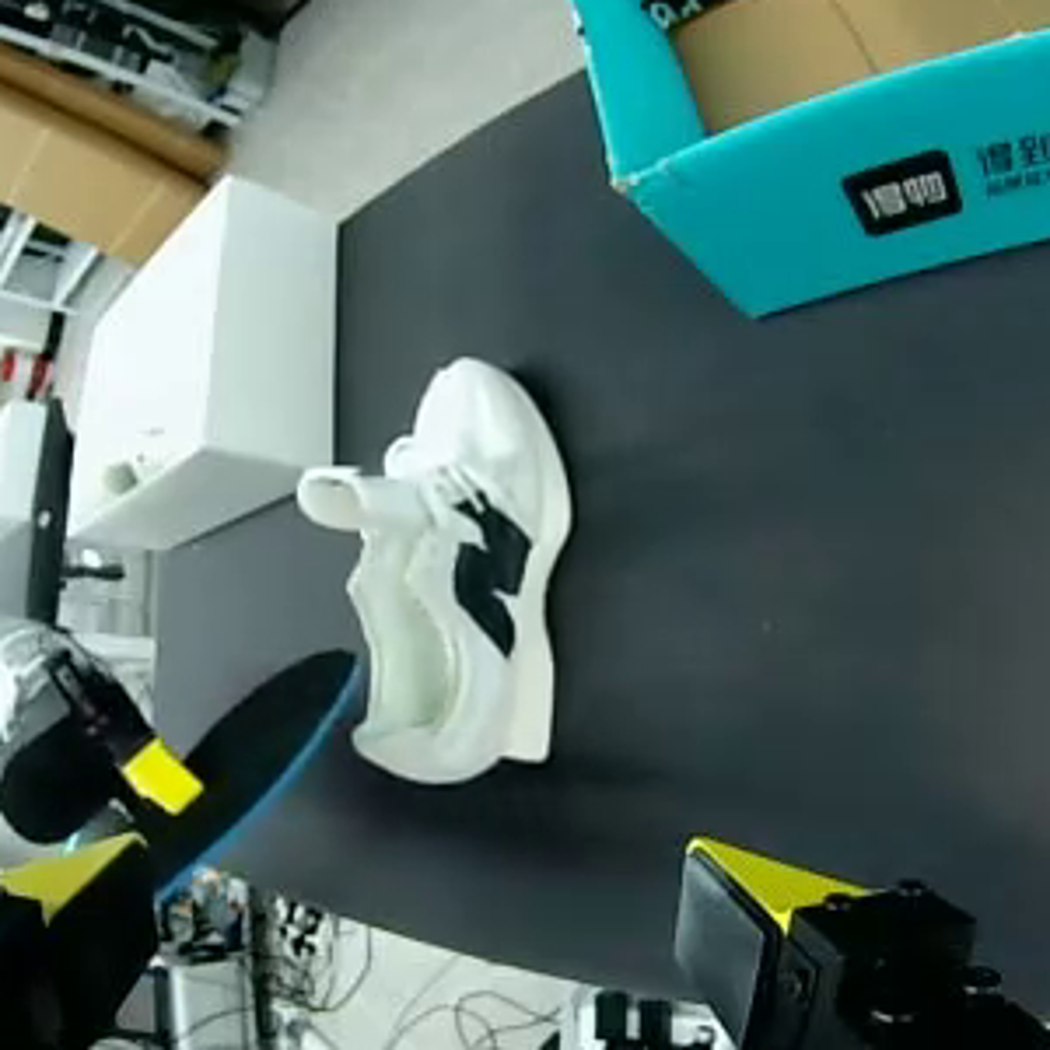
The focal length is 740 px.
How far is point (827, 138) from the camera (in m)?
0.24
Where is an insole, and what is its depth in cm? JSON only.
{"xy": [250, 747], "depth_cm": 37.7}
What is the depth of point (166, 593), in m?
0.94
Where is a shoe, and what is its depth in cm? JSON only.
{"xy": [456, 589], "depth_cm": 43.3}
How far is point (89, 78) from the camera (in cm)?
268.0
